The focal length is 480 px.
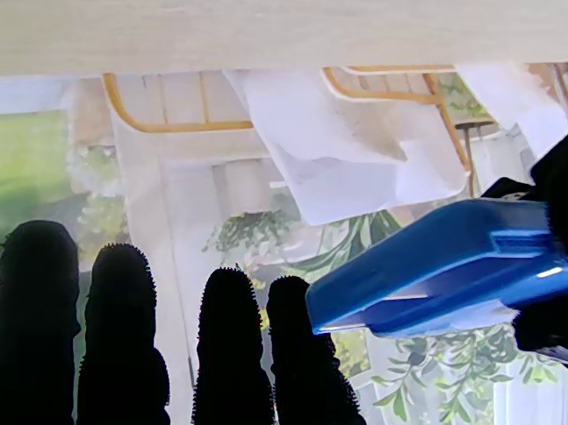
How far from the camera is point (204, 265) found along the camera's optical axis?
57.9 cm

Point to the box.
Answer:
(445,273)

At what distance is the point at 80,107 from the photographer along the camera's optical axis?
539mm

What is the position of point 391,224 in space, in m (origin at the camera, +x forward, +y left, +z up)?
(0.691, -0.150, -0.017)

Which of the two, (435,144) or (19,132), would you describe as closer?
(19,132)

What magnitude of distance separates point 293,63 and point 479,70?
340mm

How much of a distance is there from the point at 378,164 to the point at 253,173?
18.3 cm

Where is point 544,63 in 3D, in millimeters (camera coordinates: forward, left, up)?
(829, -437, 252)

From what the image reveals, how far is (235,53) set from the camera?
524mm

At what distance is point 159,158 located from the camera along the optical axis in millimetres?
569

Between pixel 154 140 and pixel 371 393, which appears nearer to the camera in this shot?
pixel 154 140

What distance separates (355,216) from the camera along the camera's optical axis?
65.8 cm

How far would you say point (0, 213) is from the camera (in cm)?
49.5

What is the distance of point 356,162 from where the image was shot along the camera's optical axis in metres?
0.665

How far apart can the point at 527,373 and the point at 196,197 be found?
1.939ft

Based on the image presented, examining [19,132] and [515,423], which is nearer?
[19,132]

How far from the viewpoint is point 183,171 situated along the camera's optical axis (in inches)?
22.83

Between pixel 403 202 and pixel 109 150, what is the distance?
400 mm
